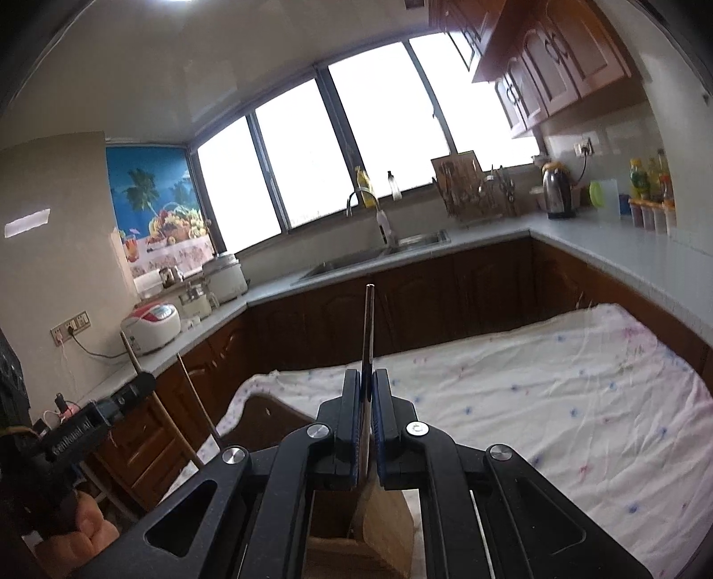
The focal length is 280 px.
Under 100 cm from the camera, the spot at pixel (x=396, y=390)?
Yes
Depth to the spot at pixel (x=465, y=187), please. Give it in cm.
Around 128.6 cm
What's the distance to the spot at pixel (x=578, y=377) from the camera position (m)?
Around 0.276 m
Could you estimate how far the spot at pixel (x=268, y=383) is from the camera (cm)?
Around 55.1 cm
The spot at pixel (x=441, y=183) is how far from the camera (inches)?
Around 51.8 in
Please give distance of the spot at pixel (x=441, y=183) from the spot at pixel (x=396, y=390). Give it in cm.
Around 125.1 cm
